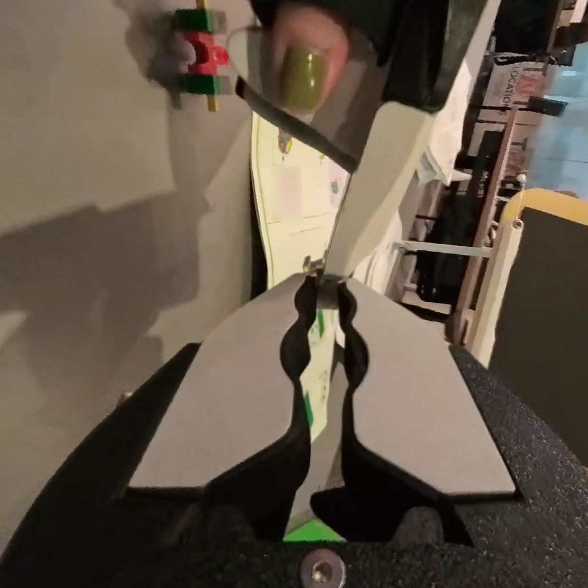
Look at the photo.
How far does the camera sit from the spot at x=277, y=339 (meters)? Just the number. 0.096
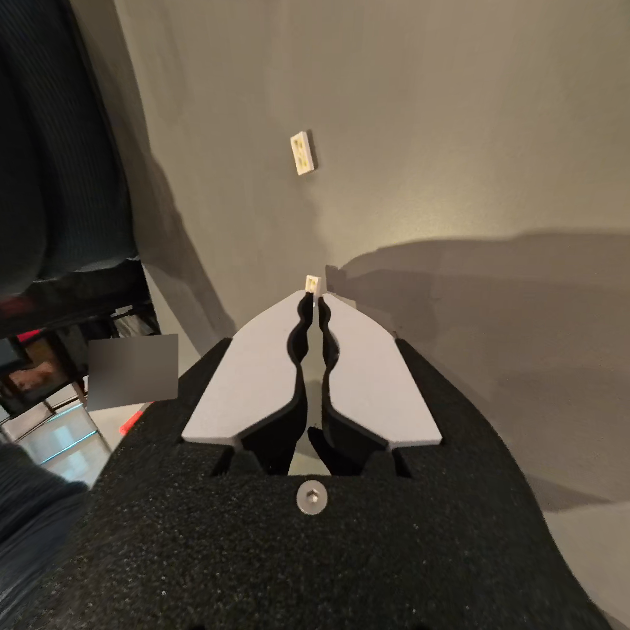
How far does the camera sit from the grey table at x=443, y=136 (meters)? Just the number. 0.093
